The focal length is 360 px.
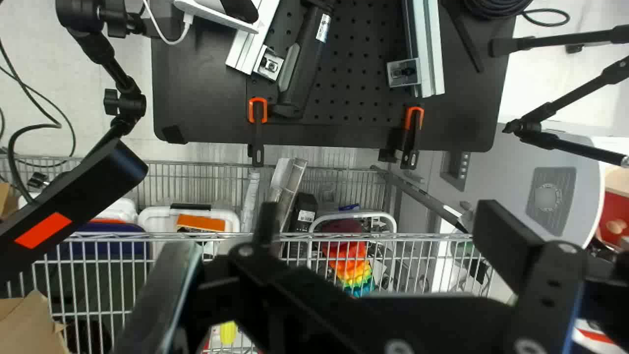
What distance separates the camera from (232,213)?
42.74 inches

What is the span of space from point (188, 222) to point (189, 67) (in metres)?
0.580

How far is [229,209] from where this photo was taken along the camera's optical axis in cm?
110.6

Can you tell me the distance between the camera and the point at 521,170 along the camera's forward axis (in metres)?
0.763

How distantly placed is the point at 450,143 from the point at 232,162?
82.3 cm

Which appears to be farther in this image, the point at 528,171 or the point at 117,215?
the point at 117,215

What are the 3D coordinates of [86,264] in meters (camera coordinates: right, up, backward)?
(-0.585, -0.219, -0.921)

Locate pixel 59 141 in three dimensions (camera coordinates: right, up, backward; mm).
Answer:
(-865, 125, -1217)

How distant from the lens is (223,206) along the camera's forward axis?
3.671 feet

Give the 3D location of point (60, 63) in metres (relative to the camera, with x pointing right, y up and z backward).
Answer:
(-0.822, 0.370, -1.164)

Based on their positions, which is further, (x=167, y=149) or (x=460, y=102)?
(x=167, y=149)

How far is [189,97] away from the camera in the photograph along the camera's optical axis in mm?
581

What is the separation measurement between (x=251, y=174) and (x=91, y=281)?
0.547m

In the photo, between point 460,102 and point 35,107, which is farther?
point 35,107

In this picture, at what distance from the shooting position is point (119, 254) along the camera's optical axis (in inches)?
37.46

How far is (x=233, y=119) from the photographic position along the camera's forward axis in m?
0.603

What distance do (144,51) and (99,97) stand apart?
0.217 meters

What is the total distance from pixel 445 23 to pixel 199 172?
93.4 cm

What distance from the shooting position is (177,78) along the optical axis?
0.570m

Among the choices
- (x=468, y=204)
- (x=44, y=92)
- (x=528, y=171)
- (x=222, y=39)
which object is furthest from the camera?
(x=44, y=92)

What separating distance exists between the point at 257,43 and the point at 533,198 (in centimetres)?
60.9

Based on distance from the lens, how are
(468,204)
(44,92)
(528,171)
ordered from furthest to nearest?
1. (44,92)
2. (468,204)
3. (528,171)

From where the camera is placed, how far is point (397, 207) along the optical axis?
4.411ft
